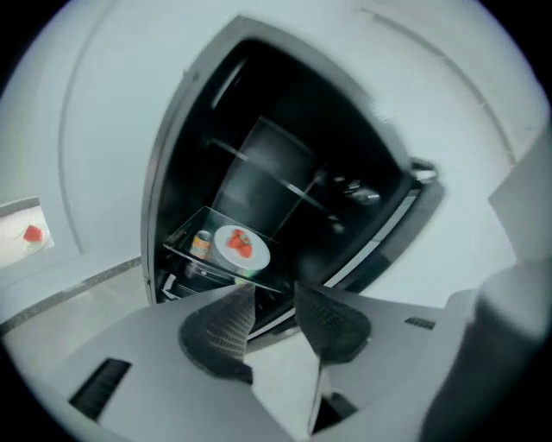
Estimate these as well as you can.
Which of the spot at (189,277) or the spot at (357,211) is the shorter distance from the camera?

the spot at (357,211)

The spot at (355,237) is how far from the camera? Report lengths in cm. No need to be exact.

23 cm

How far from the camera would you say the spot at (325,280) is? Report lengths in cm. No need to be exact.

25 cm

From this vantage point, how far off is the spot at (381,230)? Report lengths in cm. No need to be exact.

20 cm

